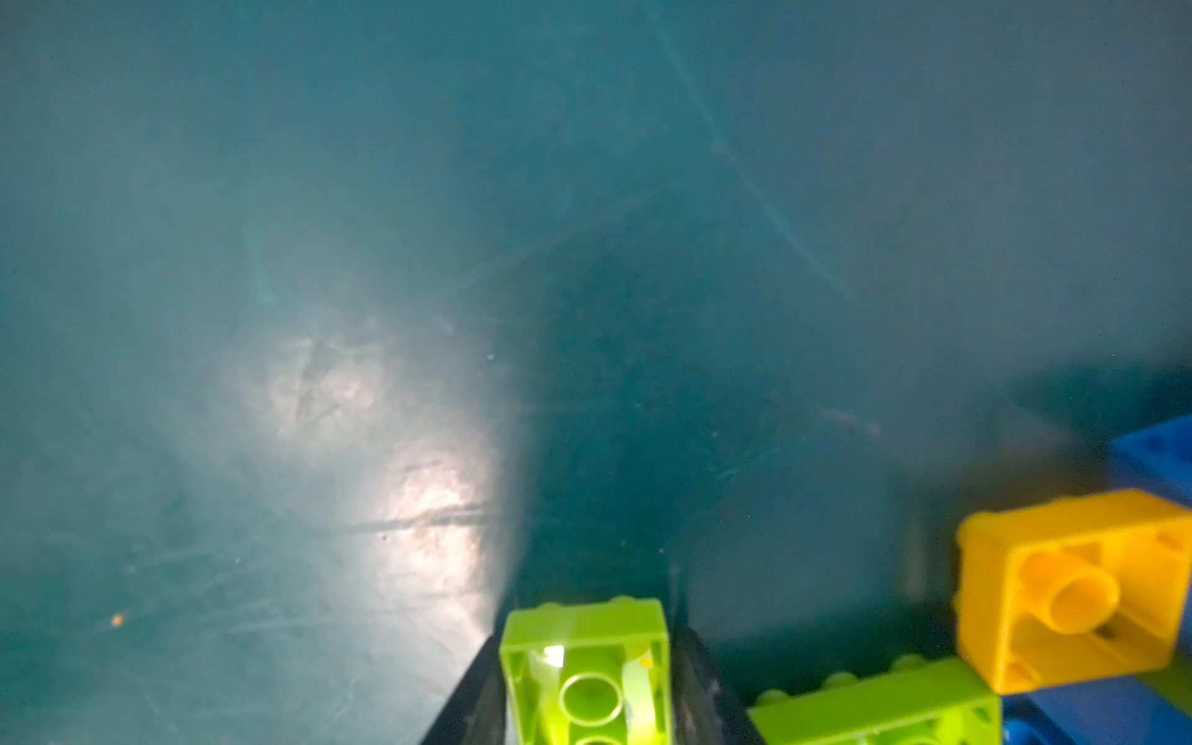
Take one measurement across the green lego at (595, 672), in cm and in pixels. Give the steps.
True size ≈ 3.1 cm
Opposite edges: (505, 677), (669, 669)
Size in the image = √((669 − 505)² + (677 − 669)²) = 164 px
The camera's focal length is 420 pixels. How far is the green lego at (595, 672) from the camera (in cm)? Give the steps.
Distance = focal length × true size / size in the image = 420 × 3.1 / 164 = 7.9 cm
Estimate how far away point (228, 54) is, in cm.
6.2
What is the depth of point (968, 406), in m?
0.076
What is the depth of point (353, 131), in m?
0.065
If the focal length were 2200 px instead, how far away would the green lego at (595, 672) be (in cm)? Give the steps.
Distance = focal length × true size / size in the image = 2200 × 3.1 / 164 = 41.6 cm
